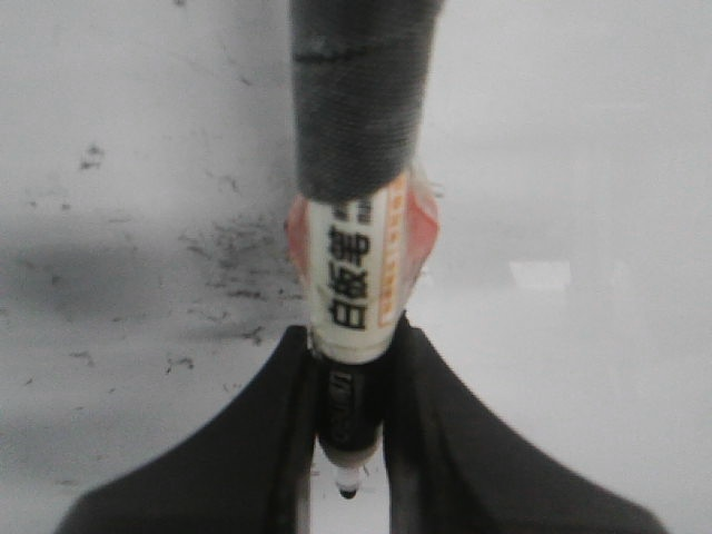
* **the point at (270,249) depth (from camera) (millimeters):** 140
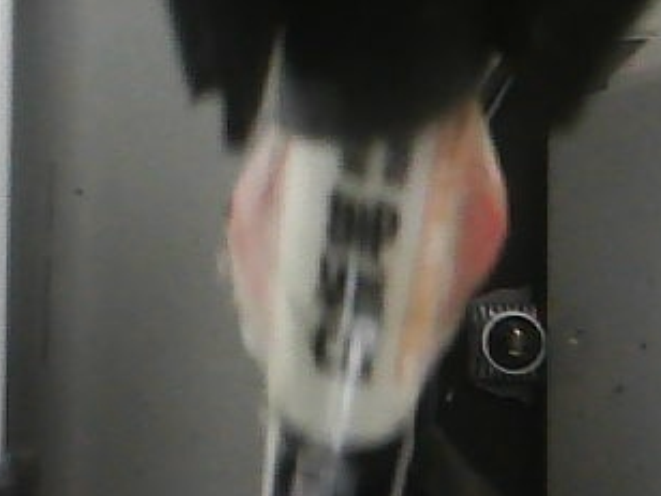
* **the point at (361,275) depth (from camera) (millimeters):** 86
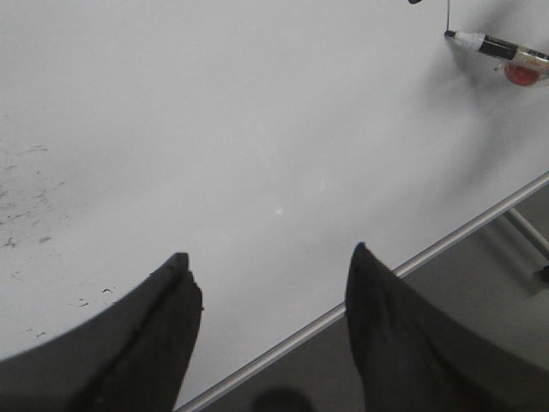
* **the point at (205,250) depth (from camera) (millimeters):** 346
